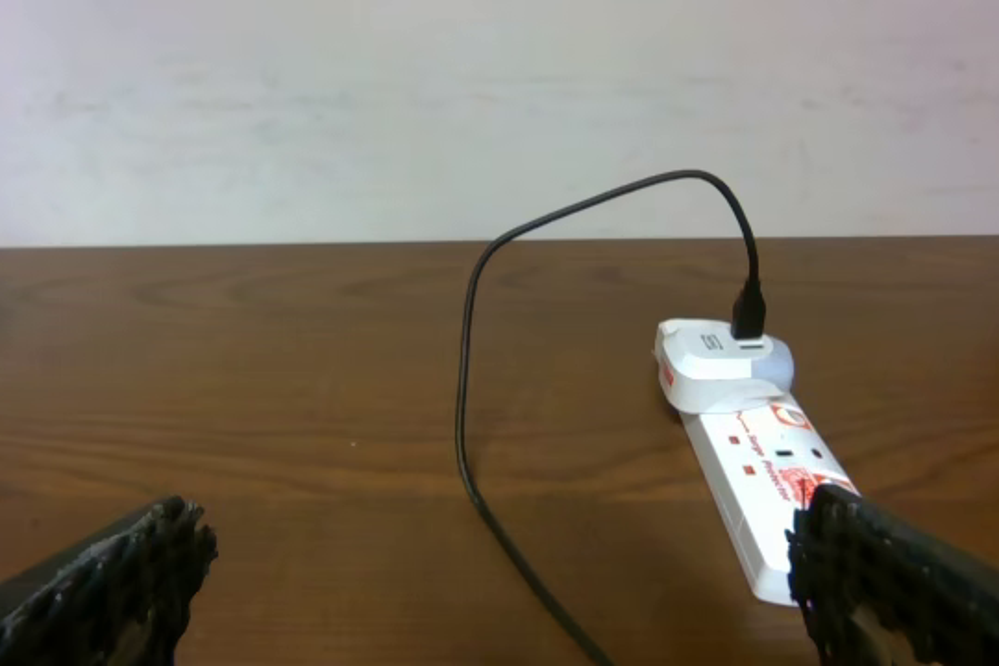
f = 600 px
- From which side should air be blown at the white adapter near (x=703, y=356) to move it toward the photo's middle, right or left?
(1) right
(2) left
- 1
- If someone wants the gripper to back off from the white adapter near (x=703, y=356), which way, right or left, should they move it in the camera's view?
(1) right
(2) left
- 2
